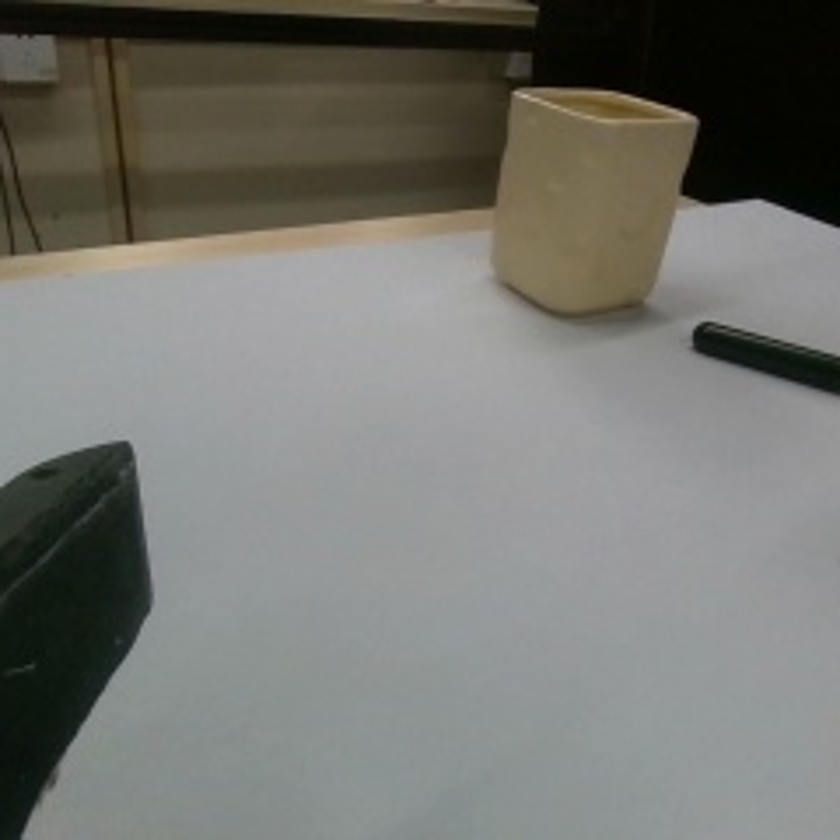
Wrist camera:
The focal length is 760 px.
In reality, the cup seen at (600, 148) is 0.095 meters wide.
